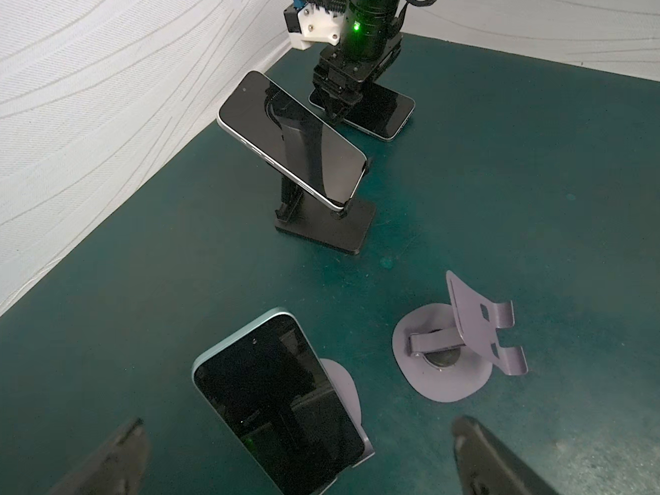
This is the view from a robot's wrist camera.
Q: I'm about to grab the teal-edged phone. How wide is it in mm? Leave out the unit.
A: 70
